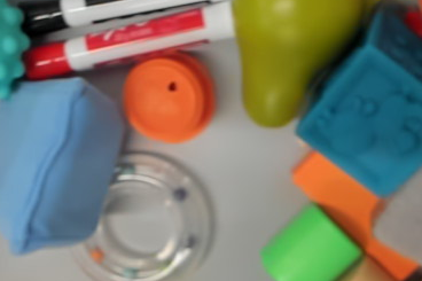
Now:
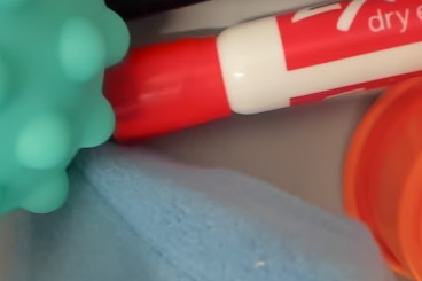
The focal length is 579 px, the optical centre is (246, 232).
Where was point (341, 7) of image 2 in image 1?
[106, 32]
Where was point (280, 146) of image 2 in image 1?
[98, 85]
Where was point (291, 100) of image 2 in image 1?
[93, 65]
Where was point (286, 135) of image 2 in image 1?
[100, 81]
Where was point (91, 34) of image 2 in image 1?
[13, 40]
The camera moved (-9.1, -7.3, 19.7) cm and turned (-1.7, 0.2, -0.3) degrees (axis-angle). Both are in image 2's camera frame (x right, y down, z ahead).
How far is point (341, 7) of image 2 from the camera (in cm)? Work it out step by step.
Match in image 1: (106, 32)
Lens distortion: small
With the camera's turn undone = (106, 32) rotated by (1.7, -0.2, 0.3) degrees = (103, 12)
Parallax in x = 103 - 341 = -238 px
Pixels from centre = 103 - 246 = -143 px
Depth = (focal length * move right - pixels from centre * move ahead) / parallax = (579 * (-9.1) - (-143) * 19.7) / (-238) = (-5268.9 - (-2817.1)) / (-238) = -2451.8 / (-238) = 10.3 cm
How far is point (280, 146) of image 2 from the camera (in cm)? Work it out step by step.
Match in image 1: (98, 85)
Lens distortion: small
With the camera's turn undone = (98, 85) rotated by (1.7, -0.2, 0.3) degrees = (95, 66)
Parallax in x = 95 - 280 = -185 px
Pixels from centre = 95 - 246 = -151 px
Depth = (focal length * move right - pixels from centre * move ahead) / parallax = (579 * (-9.1) - (-151) * 19.7) / (-185) = (-5268.9 - (-2974.7)) / (-185) = -2294.2 / (-185) = 12.4 cm
